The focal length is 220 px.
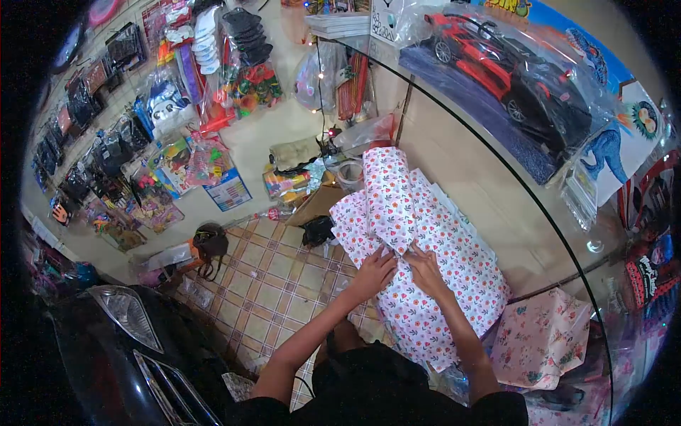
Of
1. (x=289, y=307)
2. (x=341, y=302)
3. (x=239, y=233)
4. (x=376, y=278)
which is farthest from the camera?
(x=239, y=233)

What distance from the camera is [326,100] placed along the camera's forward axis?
740 millimetres

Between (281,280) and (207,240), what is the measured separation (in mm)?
668

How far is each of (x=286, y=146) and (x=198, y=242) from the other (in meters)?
1.02

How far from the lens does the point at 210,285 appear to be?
1.31 metres

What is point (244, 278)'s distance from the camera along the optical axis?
1.40 meters

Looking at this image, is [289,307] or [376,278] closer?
[376,278]

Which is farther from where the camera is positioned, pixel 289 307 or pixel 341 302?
pixel 289 307

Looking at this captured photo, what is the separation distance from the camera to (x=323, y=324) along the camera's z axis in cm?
40.3

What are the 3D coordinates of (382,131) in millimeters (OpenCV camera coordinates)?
(96, -277, 723)

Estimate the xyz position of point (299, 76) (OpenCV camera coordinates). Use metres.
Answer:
(-0.225, -0.544, 0.742)

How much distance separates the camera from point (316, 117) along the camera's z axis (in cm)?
118.0

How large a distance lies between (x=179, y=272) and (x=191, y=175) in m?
0.88

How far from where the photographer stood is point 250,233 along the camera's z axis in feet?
5.12

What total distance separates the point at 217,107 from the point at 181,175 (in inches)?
19.41

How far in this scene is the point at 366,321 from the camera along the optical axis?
1332 mm

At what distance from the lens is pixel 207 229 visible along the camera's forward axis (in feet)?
4.55

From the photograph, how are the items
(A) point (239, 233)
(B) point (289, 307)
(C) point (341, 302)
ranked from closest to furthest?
(C) point (341, 302)
(B) point (289, 307)
(A) point (239, 233)

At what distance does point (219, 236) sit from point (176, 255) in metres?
0.41

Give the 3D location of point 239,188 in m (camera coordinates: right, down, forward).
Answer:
(-0.779, -0.150, 1.324)

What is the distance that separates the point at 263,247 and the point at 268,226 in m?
0.18

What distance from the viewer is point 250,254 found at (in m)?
1.49
